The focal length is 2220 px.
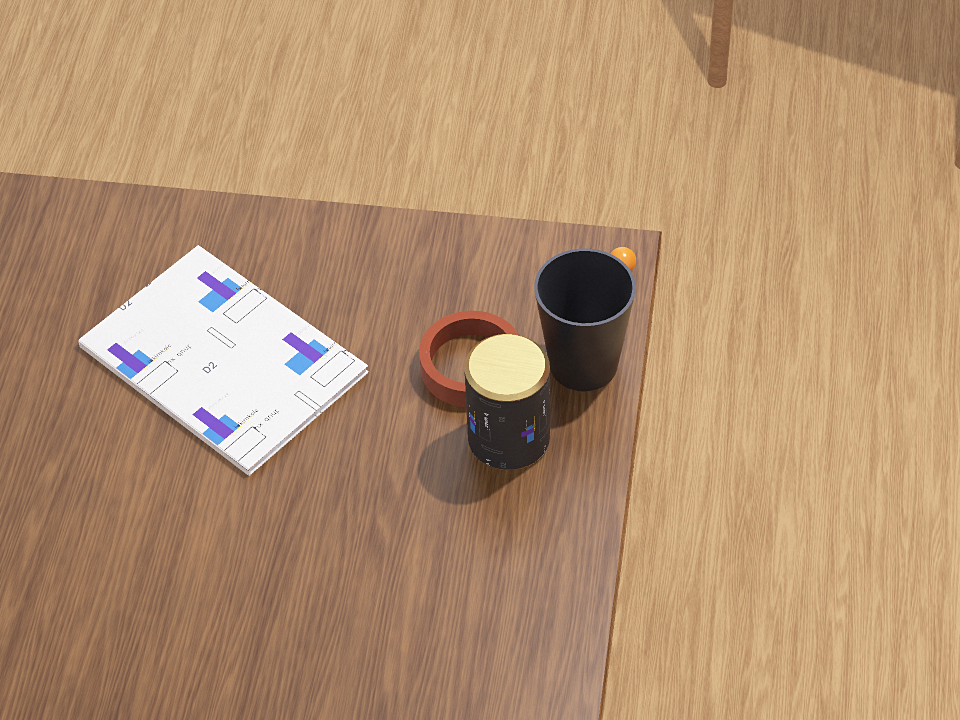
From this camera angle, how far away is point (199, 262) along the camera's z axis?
213.6 centimetres

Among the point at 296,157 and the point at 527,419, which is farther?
the point at 296,157

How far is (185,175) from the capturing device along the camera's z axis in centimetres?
317.7

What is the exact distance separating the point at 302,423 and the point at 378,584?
0.186m

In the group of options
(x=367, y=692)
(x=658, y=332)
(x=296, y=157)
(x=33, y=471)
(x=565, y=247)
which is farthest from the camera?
(x=296, y=157)

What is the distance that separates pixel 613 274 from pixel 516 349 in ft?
0.436

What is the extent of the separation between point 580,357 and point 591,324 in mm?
54

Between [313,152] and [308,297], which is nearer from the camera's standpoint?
[308,297]

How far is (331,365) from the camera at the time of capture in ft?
6.739

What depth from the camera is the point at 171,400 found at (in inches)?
80.07

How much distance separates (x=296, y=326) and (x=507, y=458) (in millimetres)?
256

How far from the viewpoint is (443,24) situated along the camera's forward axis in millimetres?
3356

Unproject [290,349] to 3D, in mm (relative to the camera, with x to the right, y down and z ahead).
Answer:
(-176, -10, 2067)

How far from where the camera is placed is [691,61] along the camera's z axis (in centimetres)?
329.3

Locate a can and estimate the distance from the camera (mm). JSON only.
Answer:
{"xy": [508, 401], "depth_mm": 1904}

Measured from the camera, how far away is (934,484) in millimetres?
2811

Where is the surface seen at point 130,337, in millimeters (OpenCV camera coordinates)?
(-327, -21, 2081)

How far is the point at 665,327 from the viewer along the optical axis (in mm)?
2981
